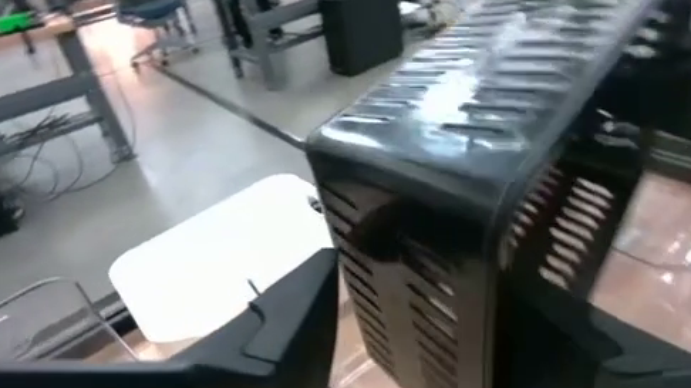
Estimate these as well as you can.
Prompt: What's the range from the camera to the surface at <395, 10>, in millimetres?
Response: Close to 3485 millimetres.

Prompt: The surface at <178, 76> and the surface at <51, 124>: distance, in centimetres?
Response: Somewhere around 141.4 centimetres.

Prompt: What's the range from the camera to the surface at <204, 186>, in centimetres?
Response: The surface at <204, 186> sits about 256.5 centimetres away.

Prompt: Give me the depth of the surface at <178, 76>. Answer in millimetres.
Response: Around 4326 millimetres.

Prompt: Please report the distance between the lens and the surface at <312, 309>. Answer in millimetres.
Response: 74 millimetres, roughly.

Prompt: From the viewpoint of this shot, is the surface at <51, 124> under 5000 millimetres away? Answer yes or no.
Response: Yes

